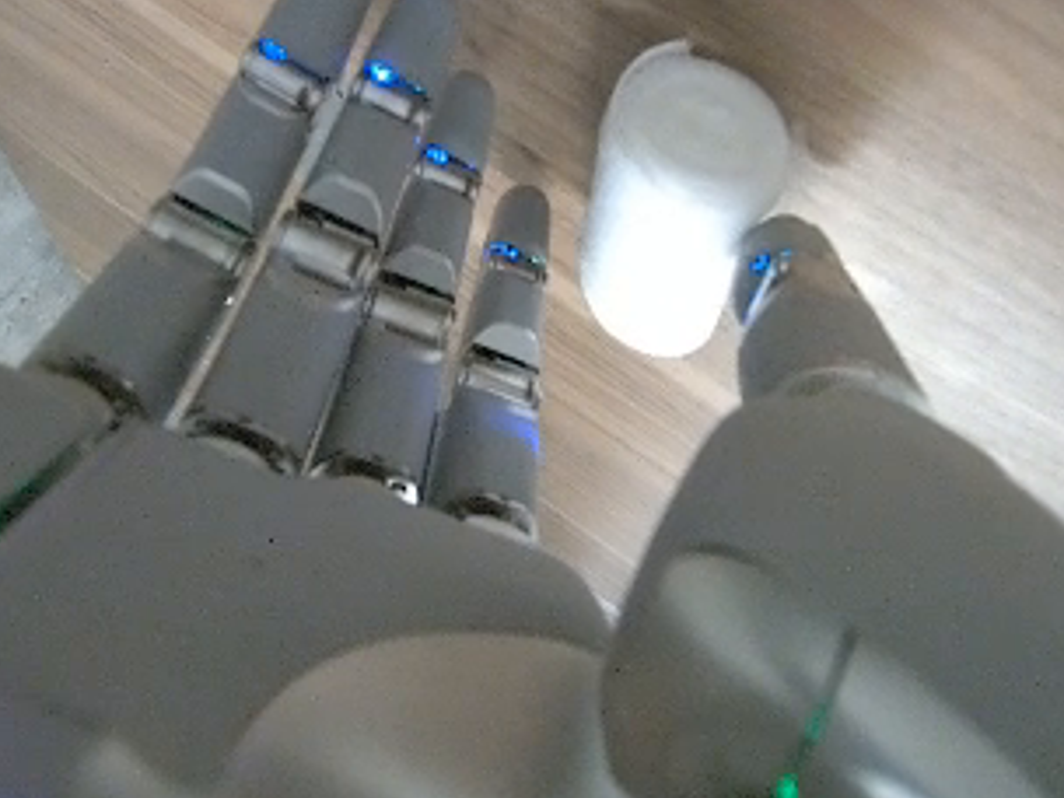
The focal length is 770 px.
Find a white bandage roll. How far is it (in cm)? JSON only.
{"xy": [694, 141], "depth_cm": 13.2}
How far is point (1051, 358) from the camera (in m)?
0.155
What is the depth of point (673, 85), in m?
0.134
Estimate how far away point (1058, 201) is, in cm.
13.1
